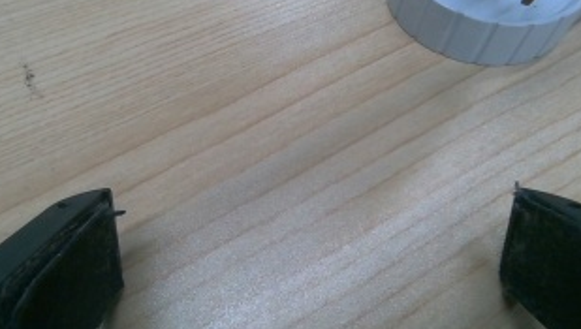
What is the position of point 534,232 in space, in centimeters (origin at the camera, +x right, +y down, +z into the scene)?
(4.6, 1.3, 8.0)

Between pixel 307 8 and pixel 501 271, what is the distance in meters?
0.099

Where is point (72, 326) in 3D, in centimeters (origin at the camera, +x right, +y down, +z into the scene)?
(-3.7, 2.7, 6.5)

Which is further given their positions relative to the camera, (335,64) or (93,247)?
(335,64)

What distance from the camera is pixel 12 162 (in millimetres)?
106

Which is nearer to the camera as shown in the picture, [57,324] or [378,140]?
[57,324]

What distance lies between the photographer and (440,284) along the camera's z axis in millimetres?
95

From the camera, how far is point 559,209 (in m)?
0.076

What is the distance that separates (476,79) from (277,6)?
0.222ft

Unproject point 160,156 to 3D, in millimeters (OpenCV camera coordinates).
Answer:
(-35, -2, 109)

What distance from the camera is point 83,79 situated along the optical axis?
121 mm

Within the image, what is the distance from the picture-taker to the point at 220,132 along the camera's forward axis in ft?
0.374

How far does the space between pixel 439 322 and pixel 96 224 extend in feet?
0.246

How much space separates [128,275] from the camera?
3.67 inches

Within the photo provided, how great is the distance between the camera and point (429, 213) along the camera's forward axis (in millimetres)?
104

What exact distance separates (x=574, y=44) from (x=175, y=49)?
4.95 inches

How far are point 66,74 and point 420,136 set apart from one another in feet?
0.350

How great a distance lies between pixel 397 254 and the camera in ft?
0.323

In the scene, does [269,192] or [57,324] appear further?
[269,192]

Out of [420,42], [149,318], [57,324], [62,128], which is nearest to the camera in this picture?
[57,324]

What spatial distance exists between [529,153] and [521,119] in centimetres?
1.1

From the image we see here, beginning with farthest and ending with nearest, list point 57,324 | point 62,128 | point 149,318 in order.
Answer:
point 62,128
point 149,318
point 57,324

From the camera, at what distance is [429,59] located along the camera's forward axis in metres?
0.130
